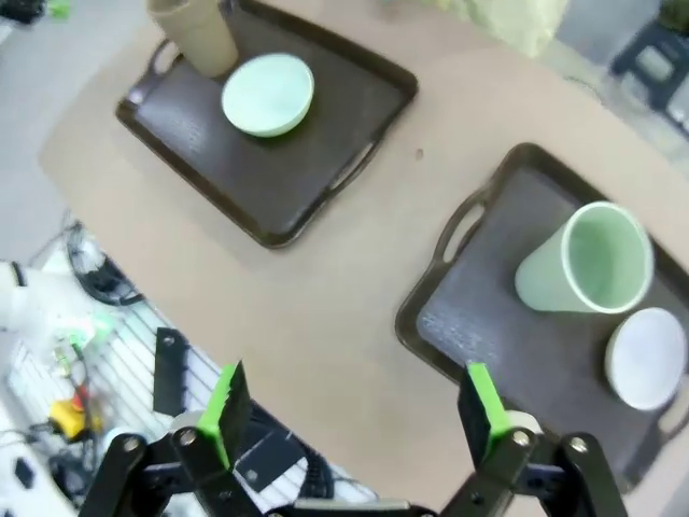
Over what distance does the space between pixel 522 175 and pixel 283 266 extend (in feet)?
1.018

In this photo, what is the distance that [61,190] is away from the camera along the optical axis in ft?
1.742

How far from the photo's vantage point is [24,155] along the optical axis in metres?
1.679

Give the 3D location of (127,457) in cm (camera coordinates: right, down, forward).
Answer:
(-5.7, 5.0, 8.2)

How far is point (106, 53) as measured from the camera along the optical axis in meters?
1.683

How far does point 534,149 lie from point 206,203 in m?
0.417

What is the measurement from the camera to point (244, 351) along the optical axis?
0.449 meters

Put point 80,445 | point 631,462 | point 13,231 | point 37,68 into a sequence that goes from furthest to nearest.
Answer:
point 37,68 → point 13,231 → point 80,445 → point 631,462

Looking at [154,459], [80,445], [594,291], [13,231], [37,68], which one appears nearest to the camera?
[154,459]

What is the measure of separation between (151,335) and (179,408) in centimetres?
13.7

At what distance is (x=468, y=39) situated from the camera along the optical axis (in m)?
0.480

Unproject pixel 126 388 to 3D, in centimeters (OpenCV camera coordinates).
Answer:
(-39.9, 22.0, 61.1)

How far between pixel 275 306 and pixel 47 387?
0.592 metres

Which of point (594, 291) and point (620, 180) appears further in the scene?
point (620, 180)

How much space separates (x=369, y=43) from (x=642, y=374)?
570mm

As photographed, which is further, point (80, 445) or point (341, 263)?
point (80, 445)

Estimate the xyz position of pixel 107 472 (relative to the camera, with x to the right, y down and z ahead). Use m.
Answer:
(-0.060, 0.052, 0.076)

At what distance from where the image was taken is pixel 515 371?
0.402 metres

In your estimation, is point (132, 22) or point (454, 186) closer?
point (454, 186)

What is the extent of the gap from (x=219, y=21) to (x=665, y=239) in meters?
0.661

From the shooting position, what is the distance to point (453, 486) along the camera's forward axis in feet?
1.292

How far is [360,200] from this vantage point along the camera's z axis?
0.460 m

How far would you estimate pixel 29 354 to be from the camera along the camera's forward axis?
0.640 meters
